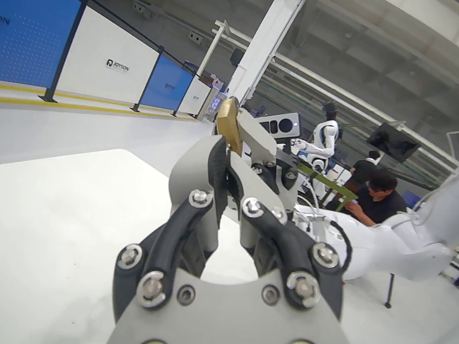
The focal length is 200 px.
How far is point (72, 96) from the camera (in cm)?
226.3
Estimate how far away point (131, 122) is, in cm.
278.8
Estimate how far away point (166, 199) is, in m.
0.556
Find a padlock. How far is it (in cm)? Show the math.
Location: (228, 129)
Edges: (214, 129), (237, 126)
Span in the image = sqrt((237 - 214)^2 + (129 - 126)^2) = 23 px
Physical span: about 1.6 cm
Distance from the camera = focal length * physical span / span in the image = 200 * 1.6 / 23 = 13.9 cm
